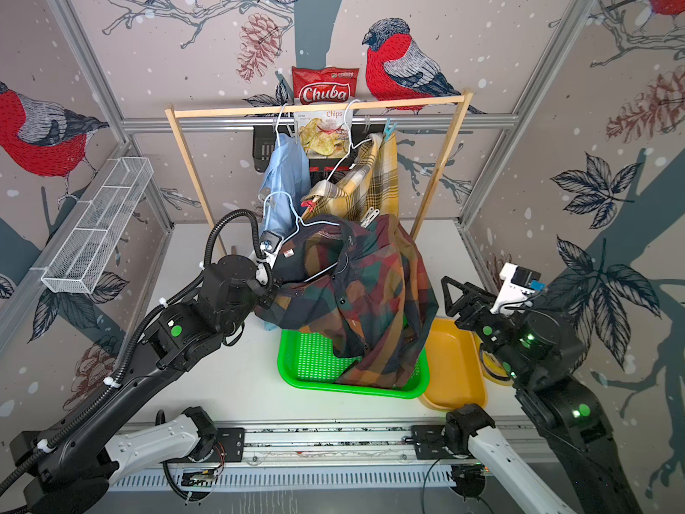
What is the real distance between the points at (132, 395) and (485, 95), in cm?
110.7
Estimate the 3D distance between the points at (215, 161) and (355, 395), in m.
0.86
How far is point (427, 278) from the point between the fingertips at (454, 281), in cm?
13.8
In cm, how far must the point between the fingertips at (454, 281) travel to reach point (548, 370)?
22.6
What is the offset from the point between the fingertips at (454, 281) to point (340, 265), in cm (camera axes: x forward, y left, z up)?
1.0, 23.1, 3.3
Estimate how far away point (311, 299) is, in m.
0.69
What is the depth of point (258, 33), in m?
0.80
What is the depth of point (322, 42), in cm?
82.4
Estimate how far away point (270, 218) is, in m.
0.65
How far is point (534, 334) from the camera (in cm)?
43.1
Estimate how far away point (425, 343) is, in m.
0.81
